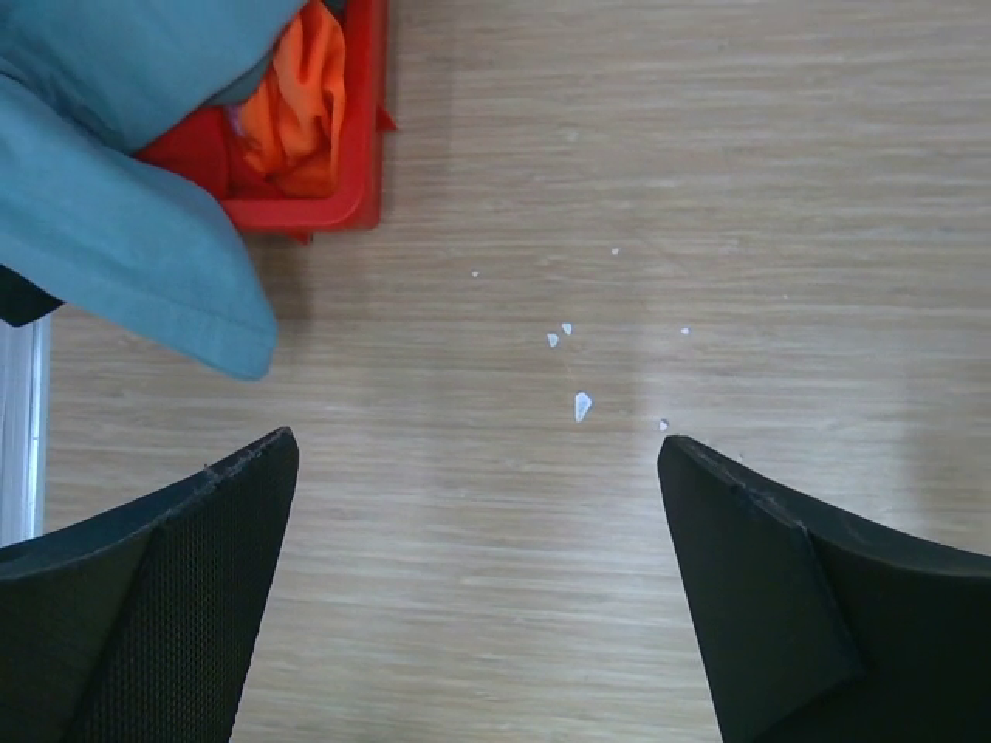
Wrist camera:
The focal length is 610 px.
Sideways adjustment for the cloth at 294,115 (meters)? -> left 0.097
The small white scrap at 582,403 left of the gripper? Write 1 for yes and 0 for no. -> 0
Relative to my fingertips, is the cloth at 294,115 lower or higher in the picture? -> higher
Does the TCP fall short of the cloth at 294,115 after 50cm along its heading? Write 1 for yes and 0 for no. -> 0
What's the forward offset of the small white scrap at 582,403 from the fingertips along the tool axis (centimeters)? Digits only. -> 12.7
